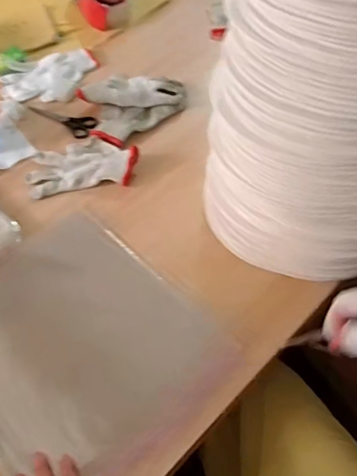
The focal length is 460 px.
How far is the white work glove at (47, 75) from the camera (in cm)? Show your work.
Edges: (1, 88), (97, 67)
Physical span across the line of sight ≈ 19.4 cm
Span in pixels = sqrt((97 - 1)^2 + (88 - 67)^2) = 98 px
Distance = focal length * physical span / span in pixels = 460 * 19.4 / 98 = 91.1 cm
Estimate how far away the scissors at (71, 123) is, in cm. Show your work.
Edges: (27, 108), (98, 120)
Physical span across the line of sight ≈ 13.3 cm
Span in pixels = sqrt((98 - 27)^2 + (120 - 108)^2) = 72 px
Distance = focal length * physical span / span in pixels = 460 * 13.3 / 72 = 85.0 cm
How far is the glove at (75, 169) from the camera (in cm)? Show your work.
Edges: (26, 176), (138, 157)
Physical span across the line of sight ≈ 18.8 cm
Span in pixels = sqrt((138 - 26)^2 + (176 - 157)^2) = 114 px
Distance = focal length * physical span / span in pixels = 460 * 18.8 / 114 = 75.9 cm
